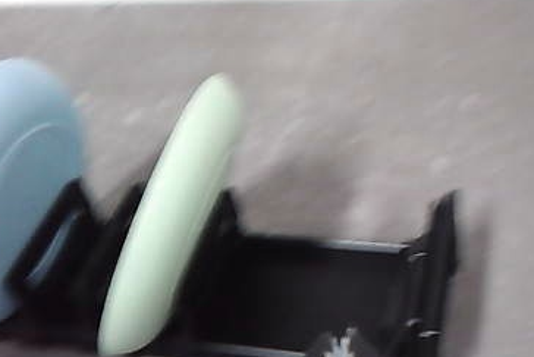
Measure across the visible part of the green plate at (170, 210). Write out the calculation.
Actual size ≈ 18.9 cm
Opposite edges: (115, 356), (230, 79)
Size in pixels = sqrt((230 - 115)^2 + (356 - 79)^2) = 300 px
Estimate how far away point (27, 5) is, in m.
0.90
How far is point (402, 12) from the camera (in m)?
0.75
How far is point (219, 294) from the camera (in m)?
0.51
